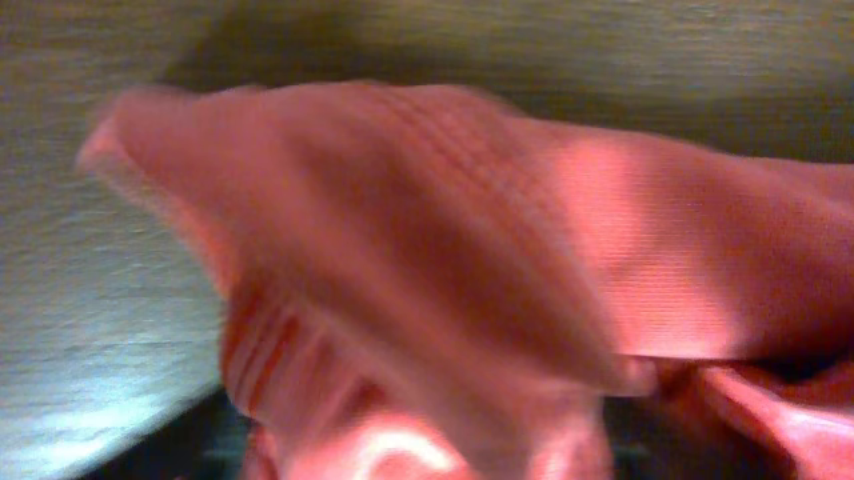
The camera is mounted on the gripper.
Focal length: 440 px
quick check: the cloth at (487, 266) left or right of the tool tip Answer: right
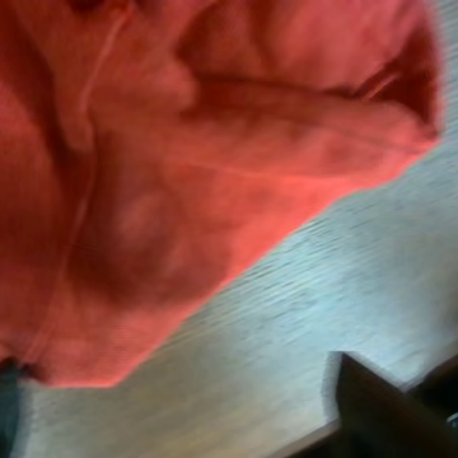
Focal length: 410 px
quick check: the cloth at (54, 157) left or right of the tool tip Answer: left
